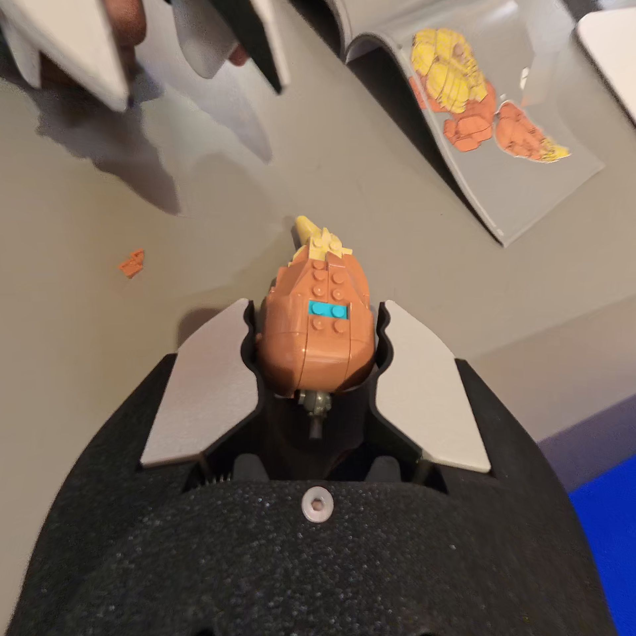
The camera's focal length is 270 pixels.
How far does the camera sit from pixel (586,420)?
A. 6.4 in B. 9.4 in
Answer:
A.
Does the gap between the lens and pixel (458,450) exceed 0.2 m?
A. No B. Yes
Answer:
A.
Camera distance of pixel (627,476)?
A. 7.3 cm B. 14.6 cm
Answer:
B.
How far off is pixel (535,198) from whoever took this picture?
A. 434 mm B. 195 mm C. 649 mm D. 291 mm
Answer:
B.
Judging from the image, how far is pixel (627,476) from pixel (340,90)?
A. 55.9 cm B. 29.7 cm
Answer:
B.
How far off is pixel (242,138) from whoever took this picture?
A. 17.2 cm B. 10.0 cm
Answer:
A.
